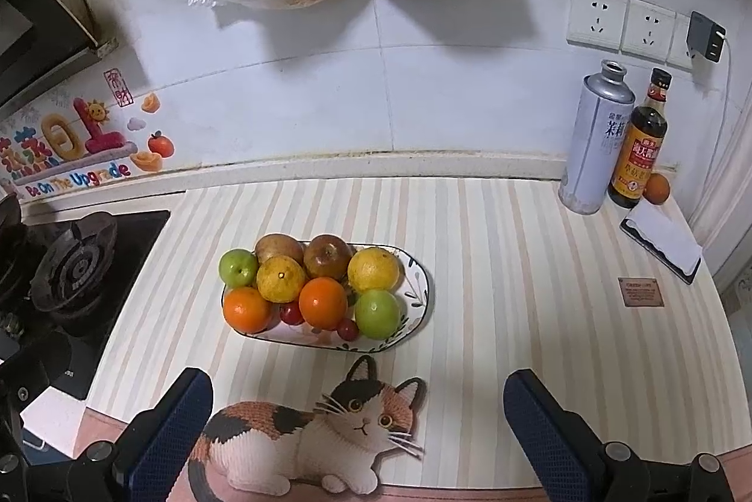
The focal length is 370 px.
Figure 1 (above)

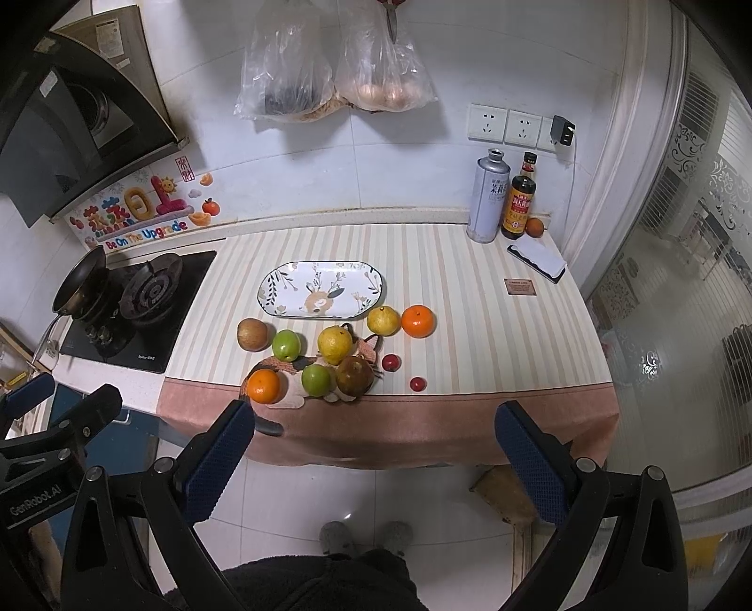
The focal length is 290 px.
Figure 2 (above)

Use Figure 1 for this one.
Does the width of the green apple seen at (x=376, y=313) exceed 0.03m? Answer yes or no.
Yes
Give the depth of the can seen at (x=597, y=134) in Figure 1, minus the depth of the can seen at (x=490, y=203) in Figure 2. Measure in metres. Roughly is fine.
-0.19
